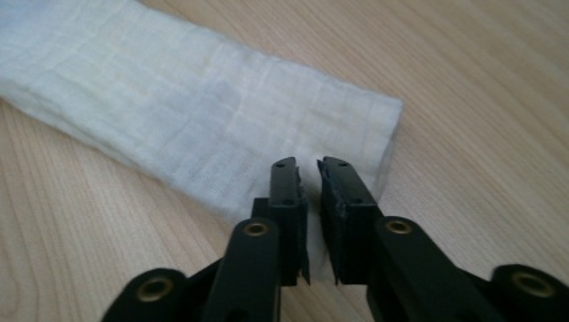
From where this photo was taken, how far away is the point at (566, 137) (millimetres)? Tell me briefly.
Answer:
The range from the camera to the point at (566, 137) is 132 millimetres.
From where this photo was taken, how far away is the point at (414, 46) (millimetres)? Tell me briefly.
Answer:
The range from the camera to the point at (414, 46) is 153 millimetres.
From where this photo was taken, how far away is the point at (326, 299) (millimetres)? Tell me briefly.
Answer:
The range from the camera to the point at (326, 299) is 107 millimetres.
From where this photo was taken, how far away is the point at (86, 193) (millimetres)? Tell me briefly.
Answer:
The range from the camera to the point at (86, 193) is 122 millimetres.
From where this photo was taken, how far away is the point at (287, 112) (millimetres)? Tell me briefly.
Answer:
The range from the camera to the point at (287, 112) is 123 millimetres.
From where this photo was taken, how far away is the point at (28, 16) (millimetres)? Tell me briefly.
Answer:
The range from the camera to the point at (28, 16) is 147 millimetres.
